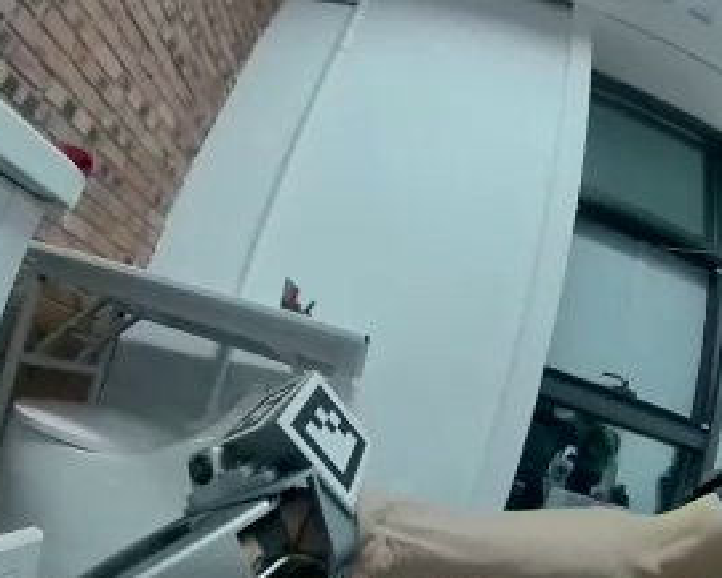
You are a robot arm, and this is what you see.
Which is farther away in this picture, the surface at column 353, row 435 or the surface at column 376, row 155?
The surface at column 376, row 155
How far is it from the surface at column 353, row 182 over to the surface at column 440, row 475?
3.2 ft
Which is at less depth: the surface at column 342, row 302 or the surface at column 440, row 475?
The surface at column 440, row 475
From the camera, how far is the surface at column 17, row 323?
2.3 ft
